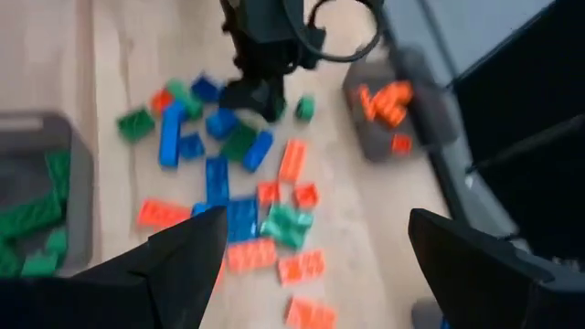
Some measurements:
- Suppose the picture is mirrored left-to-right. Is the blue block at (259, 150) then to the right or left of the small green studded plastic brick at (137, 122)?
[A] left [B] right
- [A] left
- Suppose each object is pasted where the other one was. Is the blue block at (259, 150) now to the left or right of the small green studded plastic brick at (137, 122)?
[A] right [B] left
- [B] left
